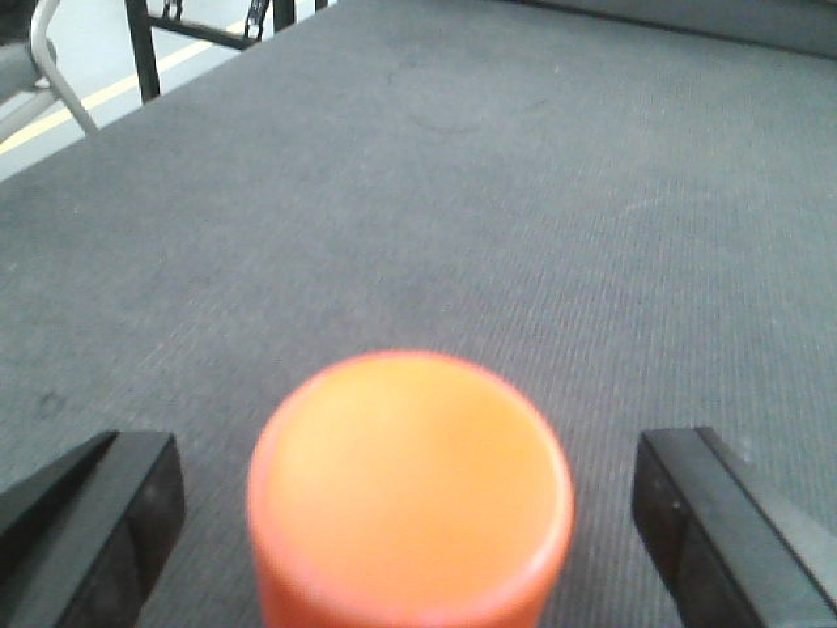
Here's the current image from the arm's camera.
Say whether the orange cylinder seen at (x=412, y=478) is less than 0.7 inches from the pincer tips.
No.
